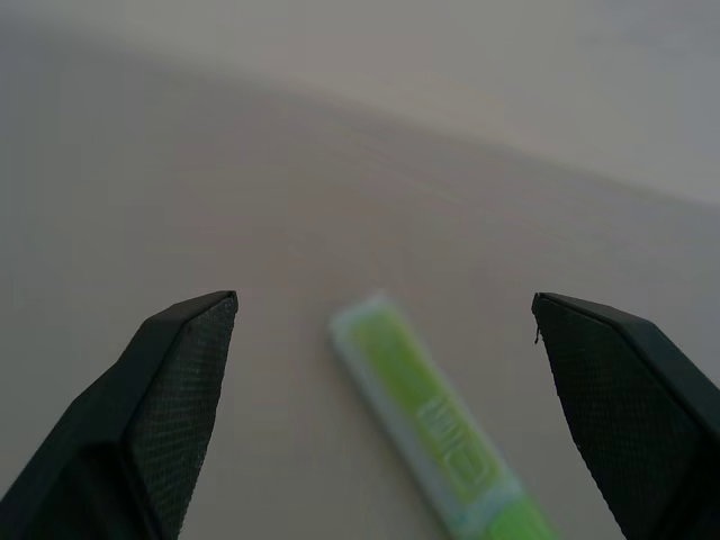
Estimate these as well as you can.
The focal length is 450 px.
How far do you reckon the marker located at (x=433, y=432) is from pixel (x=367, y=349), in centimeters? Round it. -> ~4 cm.
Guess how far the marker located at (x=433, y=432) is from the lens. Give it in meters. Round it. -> ~0.15 m.
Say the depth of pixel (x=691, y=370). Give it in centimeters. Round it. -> ~6 cm.
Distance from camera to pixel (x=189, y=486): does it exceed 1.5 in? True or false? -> True.
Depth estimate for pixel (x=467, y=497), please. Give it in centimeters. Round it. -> ~14 cm.
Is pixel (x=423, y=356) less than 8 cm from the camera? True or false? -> False.
